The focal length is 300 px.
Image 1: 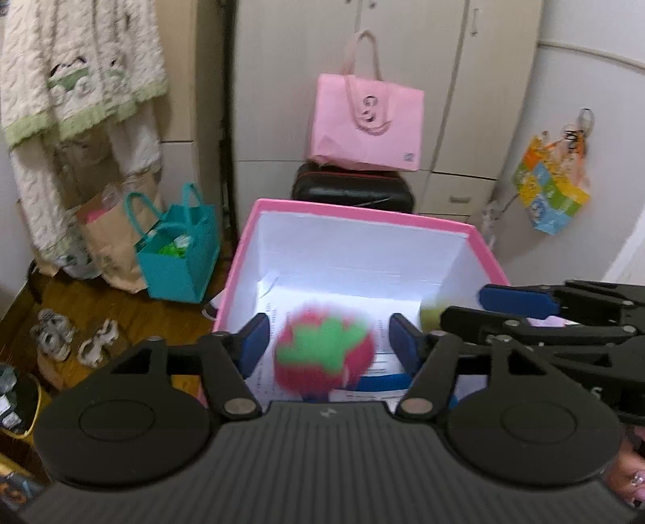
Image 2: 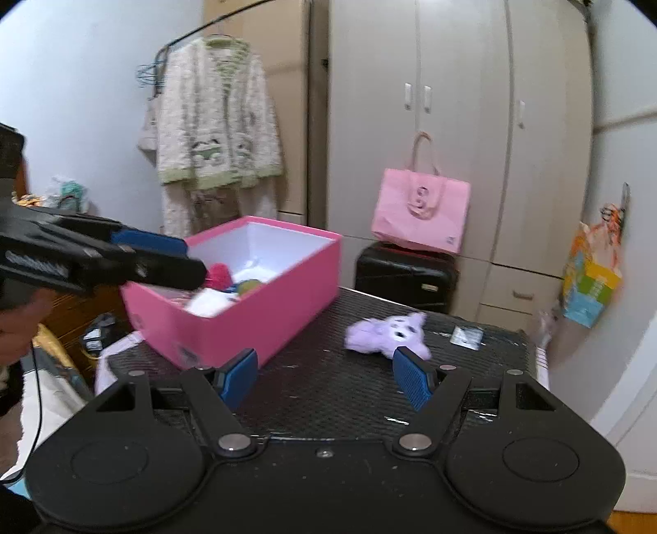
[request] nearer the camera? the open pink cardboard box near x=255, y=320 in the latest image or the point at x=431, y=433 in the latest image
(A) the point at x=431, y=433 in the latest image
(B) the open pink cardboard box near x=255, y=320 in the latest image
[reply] A
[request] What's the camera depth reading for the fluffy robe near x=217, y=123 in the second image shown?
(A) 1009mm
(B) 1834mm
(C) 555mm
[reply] A
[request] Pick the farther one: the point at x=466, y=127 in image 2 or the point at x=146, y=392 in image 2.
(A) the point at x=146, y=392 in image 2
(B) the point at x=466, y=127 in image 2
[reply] B
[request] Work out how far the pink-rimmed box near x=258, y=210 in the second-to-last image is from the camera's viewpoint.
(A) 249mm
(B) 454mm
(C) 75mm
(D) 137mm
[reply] A
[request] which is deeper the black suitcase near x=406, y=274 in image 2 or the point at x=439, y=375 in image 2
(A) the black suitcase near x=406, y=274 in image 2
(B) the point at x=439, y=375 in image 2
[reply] A
